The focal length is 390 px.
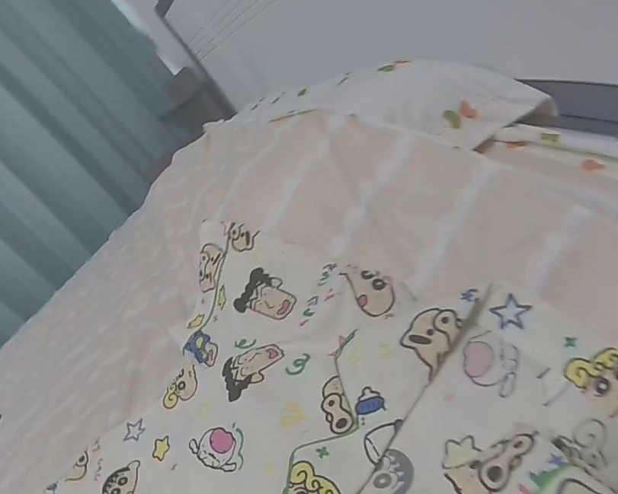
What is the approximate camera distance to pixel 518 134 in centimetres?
44.9

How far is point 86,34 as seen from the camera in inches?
52.23

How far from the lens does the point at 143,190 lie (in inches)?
61.24

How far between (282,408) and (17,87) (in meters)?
1.561

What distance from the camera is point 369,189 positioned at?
366 millimetres

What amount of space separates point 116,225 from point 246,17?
3.182ft

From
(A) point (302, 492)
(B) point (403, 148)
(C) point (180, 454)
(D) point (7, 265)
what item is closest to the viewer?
(A) point (302, 492)

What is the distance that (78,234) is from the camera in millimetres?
1380

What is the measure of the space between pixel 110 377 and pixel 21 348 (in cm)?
69.8

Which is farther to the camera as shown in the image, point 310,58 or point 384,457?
point 310,58

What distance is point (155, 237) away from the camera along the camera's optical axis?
770 millimetres

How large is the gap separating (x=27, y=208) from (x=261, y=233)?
4.329ft

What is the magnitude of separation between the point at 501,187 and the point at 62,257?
1503 millimetres

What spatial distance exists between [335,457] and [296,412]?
0.055 m

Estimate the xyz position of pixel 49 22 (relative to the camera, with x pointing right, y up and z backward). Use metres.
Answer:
(-0.871, 0.914, -1.245)

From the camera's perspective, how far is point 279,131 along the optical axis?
47.3 cm

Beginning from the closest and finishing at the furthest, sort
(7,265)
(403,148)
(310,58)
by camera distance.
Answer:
(403,148) → (310,58) → (7,265)

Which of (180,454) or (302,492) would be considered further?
(180,454)

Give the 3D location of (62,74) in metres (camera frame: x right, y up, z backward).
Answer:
(-0.858, 0.709, -1.304)

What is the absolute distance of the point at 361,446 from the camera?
0.222 meters

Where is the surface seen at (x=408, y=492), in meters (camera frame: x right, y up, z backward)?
(0.061, -0.126, -0.190)

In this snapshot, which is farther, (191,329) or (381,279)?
(191,329)

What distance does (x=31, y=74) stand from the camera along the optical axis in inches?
48.56
